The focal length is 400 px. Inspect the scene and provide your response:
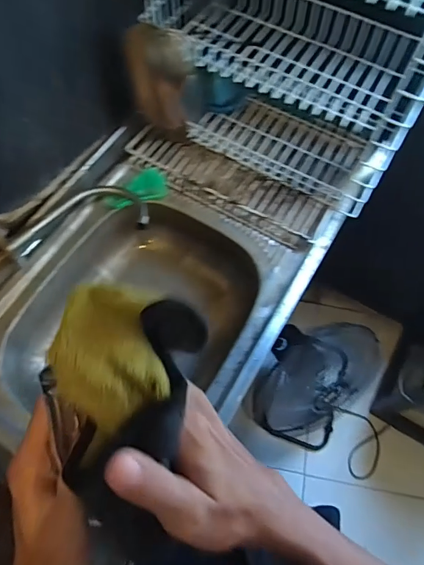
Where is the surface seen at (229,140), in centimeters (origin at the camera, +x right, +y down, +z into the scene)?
(3.8, -31.8, 88.5)

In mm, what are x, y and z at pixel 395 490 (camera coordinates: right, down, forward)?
(594, 670, 1332)

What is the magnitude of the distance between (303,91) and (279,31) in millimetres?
166

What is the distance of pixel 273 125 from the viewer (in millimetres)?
911

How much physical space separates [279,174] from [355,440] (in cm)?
99.2

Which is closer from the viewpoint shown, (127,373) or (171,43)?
(127,373)

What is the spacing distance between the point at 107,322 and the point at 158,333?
3.3 cm

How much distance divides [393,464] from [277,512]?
1.31 meters

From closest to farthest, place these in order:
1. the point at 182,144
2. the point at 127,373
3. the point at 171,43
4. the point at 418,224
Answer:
the point at 127,373, the point at 171,43, the point at 182,144, the point at 418,224

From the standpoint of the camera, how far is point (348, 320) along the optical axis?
1.55 m

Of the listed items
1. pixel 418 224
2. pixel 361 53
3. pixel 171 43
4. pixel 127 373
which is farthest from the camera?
pixel 418 224

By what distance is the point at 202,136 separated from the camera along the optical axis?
2.925 feet

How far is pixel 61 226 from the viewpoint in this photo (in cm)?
82.9

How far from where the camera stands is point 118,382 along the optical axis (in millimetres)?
217

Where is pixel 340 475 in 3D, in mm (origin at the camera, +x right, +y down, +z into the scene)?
(422, 632, 1359)

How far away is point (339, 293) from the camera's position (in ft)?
5.07

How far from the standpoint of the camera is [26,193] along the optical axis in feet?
2.40

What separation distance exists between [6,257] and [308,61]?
0.65m

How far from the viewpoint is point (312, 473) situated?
136.0cm

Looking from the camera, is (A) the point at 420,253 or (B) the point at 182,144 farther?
(A) the point at 420,253

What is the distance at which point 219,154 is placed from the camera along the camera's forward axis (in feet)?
2.87

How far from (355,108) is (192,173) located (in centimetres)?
34.5

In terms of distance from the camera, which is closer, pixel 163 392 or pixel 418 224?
pixel 163 392
